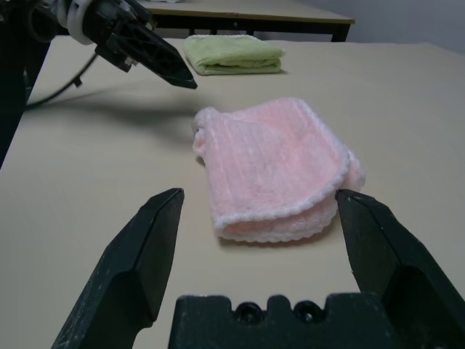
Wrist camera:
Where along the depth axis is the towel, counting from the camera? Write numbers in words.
twenty-five centimetres
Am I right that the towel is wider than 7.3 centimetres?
yes
